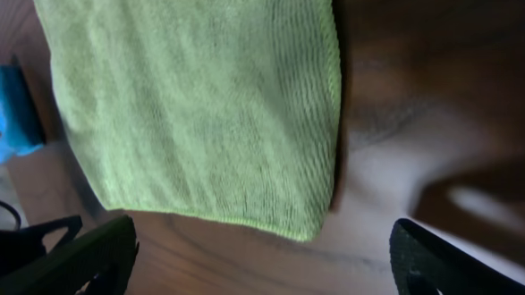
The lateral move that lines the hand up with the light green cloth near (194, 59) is 3 cm left.
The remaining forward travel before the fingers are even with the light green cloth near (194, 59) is 8 cm.
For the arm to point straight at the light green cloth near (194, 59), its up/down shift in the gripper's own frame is 4 cm up.
